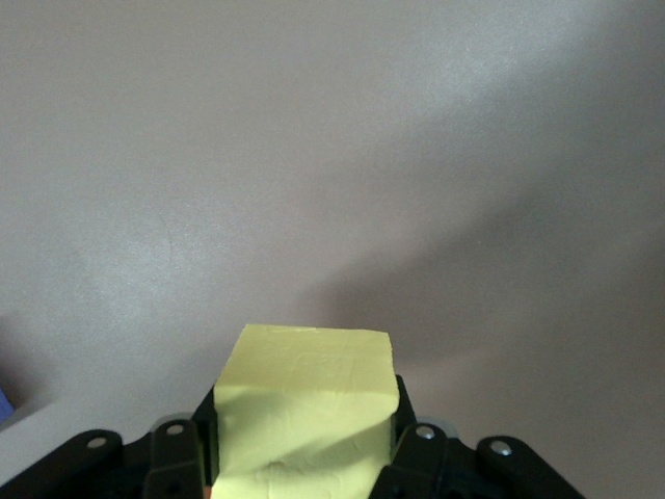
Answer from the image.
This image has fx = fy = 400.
Query: Is distance camera to the spot at (595, 80) smaller than 40 cm?
Result: yes
Query: Checking: how far is the spot at (158, 27) from my camera right now? Tell me briefly.
Result: 23.5 cm.
Query: Find the distance between the spot at (406, 295) and the camera. Tell me briefly.
Result: Approximately 25.8 cm.
Query: Distance from the spot at (627, 293) to the spot at (346, 96)? Tell me briefly.
Result: I'd say 22.3 cm.
Query: Tell me how far into the scene the spot at (627, 293) sits, measured from the camera. Tell me briefly.
Result: The camera is 26.3 cm from the spot at (627, 293).
Query: what's the real distance the spot at (595, 80) to the spot at (157, 268)
Tell me briefly.
Result: Roughly 29.6 cm in a straight line.
Query: The spot at (158, 27) is how far from the spot at (406, 295)? Tell me briefly.
Result: I'd say 22.1 cm.
Query: The spot at (346, 96) is how far from the camera? Tell me briefly.
Result: The camera is 24.3 cm from the spot at (346, 96).
